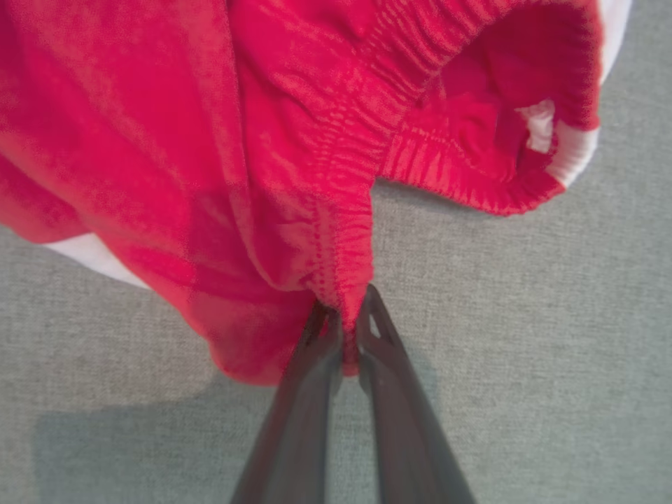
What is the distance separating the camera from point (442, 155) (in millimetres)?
99

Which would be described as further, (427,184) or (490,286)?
(490,286)

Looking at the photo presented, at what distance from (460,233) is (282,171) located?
0.069 meters

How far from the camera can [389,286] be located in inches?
4.54

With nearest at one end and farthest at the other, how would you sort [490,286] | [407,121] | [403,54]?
[403,54] → [407,121] → [490,286]

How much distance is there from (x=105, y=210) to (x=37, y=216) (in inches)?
1.05

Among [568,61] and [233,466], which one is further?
[233,466]

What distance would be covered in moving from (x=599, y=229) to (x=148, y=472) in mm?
182

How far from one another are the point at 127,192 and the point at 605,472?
0.205 metres

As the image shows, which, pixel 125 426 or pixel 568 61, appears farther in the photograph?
pixel 125 426

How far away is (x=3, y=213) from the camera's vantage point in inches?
3.99

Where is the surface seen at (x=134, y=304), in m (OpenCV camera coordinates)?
(-0.061, 0.016, 0.107)

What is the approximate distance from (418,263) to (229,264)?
0.061 m

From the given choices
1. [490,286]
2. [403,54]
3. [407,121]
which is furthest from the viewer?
[490,286]

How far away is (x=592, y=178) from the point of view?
0.415 feet

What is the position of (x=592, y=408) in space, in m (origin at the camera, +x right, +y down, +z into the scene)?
(0.104, 0.063, 0.128)

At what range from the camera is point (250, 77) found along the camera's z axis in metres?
0.078

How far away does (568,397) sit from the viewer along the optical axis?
12.6 centimetres

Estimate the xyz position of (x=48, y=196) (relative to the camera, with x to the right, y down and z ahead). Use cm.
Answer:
(-8.2, -1.6, 10.1)

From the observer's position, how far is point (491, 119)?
0.342ft

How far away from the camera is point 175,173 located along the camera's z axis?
0.093 metres

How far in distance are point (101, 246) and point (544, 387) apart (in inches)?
6.32

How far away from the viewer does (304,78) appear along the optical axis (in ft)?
0.242
